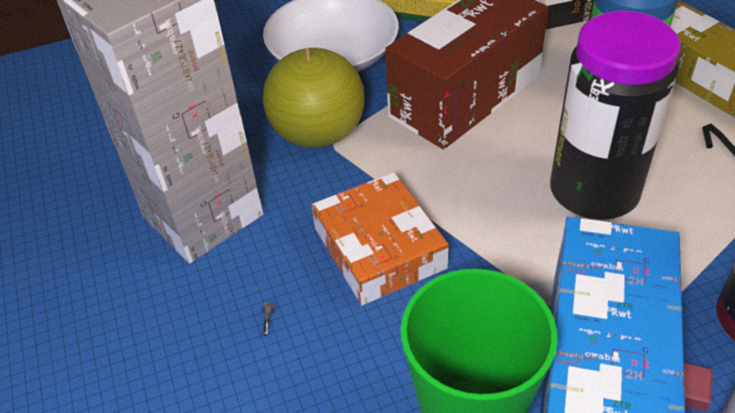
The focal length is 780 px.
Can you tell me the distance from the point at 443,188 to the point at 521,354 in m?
0.194

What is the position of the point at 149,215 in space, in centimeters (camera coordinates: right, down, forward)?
(-16.4, 0.6, 58.6)

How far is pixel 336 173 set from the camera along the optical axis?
0.630 m

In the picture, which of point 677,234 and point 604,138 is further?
point 604,138

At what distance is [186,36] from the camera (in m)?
0.463

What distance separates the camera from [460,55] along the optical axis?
60.5cm

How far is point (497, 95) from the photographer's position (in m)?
0.659

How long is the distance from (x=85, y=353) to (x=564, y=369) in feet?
1.033

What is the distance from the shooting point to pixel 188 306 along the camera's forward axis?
548mm

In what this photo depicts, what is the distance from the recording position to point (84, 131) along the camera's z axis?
682 millimetres

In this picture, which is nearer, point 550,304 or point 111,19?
point 111,19

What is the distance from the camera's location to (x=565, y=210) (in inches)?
23.20

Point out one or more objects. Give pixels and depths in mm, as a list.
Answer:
- cup (477, 342): 467 mm
- bowl (333, 29): 758 mm
- block (697, 387): 470 mm
- box (463, 65): 596 mm

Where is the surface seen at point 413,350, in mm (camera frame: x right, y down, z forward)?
(25, 79, 428)

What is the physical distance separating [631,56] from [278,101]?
26.3cm

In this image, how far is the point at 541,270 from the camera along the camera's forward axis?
552mm

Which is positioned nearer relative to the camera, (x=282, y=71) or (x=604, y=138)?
(x=604, y=138)

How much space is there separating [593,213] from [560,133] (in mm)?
65
